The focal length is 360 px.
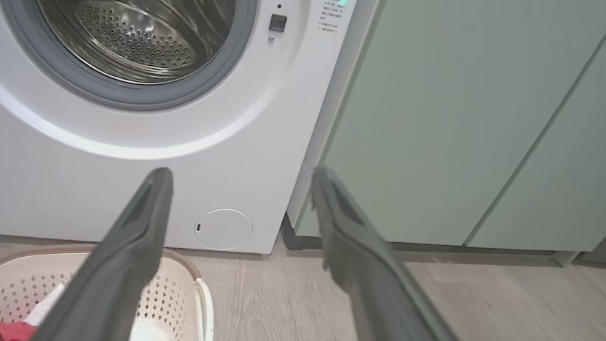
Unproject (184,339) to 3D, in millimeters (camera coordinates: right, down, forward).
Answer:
(-170, 243, 523)

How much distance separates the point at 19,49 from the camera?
0.428 metres

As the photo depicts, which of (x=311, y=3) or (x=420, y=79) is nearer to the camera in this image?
(x=311, y=3)

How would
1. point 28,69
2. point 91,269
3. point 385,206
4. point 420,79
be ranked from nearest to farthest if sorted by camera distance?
point 91,269, point 28,69, point 420,79, point 385,206

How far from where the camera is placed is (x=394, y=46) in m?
0.538

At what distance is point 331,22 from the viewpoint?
1.594ft

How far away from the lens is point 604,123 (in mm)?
751

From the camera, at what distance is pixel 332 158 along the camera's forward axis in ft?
2.104

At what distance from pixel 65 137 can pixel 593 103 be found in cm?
92.3

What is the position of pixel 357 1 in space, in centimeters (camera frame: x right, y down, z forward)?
(7.7, -23.7, 49.6)

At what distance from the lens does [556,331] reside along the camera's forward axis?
2.868 feet

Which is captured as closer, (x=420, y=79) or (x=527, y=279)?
(x=420, y=79)

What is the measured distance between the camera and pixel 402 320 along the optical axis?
66mm

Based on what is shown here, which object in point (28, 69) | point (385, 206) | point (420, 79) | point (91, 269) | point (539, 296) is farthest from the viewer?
point (539, 296)

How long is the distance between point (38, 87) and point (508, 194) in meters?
0.894

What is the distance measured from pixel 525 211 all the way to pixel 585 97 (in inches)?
11.00

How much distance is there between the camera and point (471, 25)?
1.800 ft

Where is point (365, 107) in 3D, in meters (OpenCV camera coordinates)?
(0.099, -0.103, 0.592)

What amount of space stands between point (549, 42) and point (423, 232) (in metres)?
0.427

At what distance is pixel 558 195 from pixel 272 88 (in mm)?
701

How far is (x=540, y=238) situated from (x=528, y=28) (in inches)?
22.49

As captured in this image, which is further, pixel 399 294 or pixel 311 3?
pixel 311 3

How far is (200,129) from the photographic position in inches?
22.17
